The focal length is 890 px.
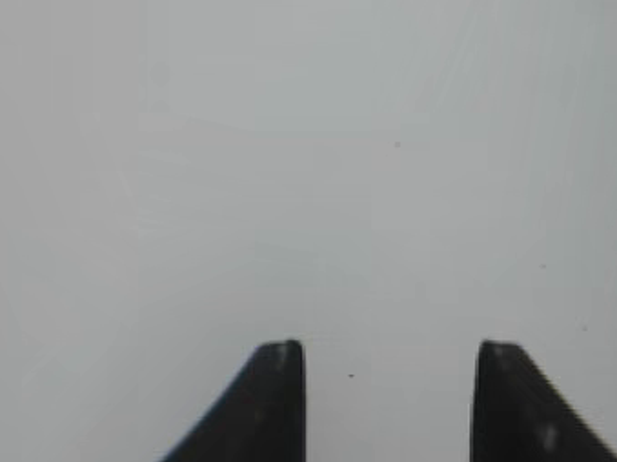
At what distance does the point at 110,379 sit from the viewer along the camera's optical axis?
35.1 centimetres

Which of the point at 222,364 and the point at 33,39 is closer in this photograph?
the point at 222,364

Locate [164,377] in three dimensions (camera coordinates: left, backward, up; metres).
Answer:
(0.055, -0.353, -0.056)

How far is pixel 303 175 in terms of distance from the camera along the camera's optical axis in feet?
1.387

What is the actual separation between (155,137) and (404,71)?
0.138m

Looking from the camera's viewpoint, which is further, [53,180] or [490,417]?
[53,180]

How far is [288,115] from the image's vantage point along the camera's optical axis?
44.8 cm

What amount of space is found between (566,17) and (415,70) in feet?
0.363

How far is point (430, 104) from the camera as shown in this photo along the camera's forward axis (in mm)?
460

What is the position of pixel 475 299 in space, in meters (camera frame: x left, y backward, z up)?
(-0.072, -0.383, -0.029)

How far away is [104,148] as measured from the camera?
0.426m

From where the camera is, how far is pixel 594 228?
0.413 metres

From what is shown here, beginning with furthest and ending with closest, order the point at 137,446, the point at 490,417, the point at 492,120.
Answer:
1. the point at 492,120
2. the point at 137,446
3. the point at 490,417

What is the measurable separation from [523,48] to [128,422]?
299mm

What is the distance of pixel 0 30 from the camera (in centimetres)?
47.5

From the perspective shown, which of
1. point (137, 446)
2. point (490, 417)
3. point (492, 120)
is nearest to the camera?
point (490, 417)

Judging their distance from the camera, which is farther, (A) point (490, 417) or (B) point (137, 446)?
(B) point (137, 446)

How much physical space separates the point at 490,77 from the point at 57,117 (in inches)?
8.84

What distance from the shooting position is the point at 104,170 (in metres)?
0.418

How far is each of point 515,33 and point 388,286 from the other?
7.92 inches

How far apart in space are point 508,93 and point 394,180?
0.312 feet

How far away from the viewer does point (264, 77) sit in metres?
0.466

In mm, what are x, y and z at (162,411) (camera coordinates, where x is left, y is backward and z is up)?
(54, -344, -67)
